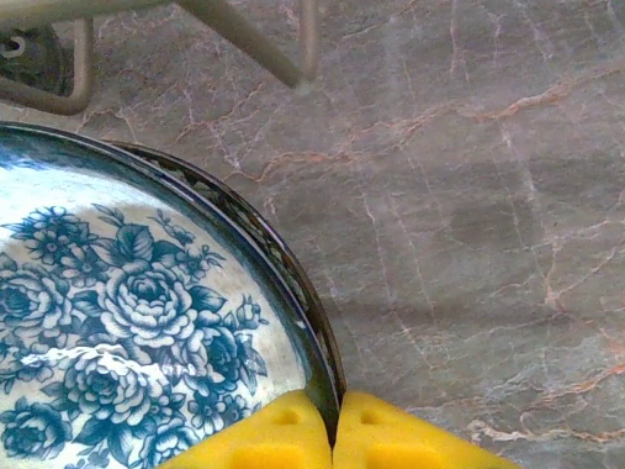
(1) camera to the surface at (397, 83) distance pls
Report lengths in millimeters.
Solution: Approx. 141 mm
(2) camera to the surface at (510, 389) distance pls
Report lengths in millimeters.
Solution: Approx. 130 mm
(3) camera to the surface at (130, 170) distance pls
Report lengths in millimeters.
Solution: Approx. 88 mm
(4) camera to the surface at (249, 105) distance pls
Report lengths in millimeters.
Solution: Approx. 157 mm
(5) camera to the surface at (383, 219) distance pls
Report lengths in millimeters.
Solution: Approx. 142 mm
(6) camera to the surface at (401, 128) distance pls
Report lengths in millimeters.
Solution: Approx. 141 mm
